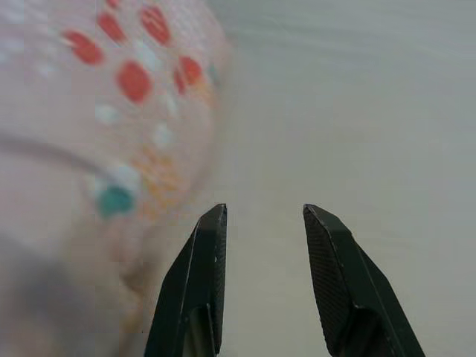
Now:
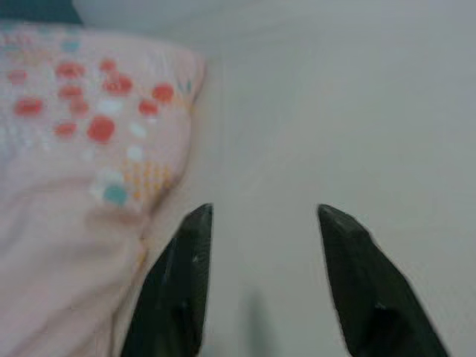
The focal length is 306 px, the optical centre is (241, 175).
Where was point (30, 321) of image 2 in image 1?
out of view
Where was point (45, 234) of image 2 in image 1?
out of view
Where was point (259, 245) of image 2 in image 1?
out of view
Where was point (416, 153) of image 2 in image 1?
out of view
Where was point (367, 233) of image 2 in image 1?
on the gripper
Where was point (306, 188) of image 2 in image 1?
hidden
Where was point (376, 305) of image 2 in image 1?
on the gripper
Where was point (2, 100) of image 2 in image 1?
out of view
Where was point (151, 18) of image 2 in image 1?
out of view
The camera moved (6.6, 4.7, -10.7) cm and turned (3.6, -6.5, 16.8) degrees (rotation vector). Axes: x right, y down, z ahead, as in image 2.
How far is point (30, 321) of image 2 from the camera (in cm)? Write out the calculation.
Same point in image 1: out of view, so can't triangulate
Depth by eye ~ 19.2 cm
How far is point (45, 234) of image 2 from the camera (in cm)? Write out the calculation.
Same point in image 1: out of view, so can't triangulate
Depth by eye ~ 22.3 cm
